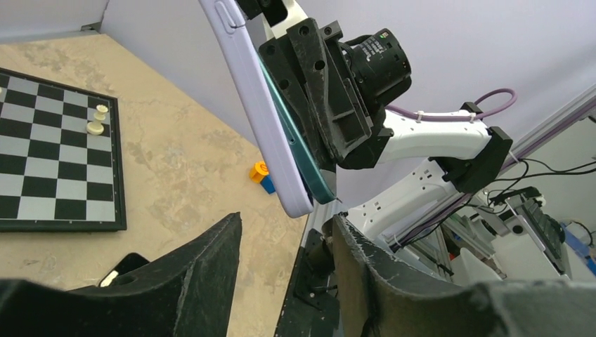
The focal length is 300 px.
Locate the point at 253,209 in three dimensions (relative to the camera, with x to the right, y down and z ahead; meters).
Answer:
(-0.110, 0.086, 0.674)

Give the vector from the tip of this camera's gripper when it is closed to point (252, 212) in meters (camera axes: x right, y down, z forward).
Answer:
(-0.103, 0.067, 0.522)

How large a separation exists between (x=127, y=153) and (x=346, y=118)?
0.50 metres

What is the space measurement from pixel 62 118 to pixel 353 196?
2.335ft

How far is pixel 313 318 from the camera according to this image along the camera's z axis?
0.57m

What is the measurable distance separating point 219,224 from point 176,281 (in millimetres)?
55

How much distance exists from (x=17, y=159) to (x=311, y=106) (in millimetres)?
464

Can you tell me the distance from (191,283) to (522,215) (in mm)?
751

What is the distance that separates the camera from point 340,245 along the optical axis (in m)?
0.12

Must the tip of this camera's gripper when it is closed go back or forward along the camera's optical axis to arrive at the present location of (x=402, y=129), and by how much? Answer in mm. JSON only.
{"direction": "forward", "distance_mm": 237}

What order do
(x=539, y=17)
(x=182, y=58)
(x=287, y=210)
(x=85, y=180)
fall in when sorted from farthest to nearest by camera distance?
(x=182, y=58) > (x=539, y=17) > (x=85, y=180) > (x=287, y=210)

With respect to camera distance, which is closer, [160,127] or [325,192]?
[325,192]

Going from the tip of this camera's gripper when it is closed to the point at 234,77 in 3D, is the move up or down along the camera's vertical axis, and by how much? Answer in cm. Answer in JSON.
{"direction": "up", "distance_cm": 5.9}

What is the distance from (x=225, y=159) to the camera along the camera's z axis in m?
0.74

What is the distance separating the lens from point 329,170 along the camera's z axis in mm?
173

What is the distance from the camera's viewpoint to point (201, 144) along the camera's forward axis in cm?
71.4

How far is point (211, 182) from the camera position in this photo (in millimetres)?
652

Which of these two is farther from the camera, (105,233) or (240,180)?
(240,180)

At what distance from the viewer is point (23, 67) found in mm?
553

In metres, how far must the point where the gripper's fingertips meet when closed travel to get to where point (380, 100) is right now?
0.23

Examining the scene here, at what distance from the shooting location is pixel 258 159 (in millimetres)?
826

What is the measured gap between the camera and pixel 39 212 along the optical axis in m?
0.39

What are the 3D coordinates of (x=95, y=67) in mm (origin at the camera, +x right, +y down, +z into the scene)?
(-465, -234, 671)

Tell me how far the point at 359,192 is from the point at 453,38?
0.46 m

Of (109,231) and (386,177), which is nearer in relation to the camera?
(109,231)

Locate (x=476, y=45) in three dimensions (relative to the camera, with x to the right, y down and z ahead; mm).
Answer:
(390, -282, 669)

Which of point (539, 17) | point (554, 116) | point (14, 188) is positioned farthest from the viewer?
point (554, 116)
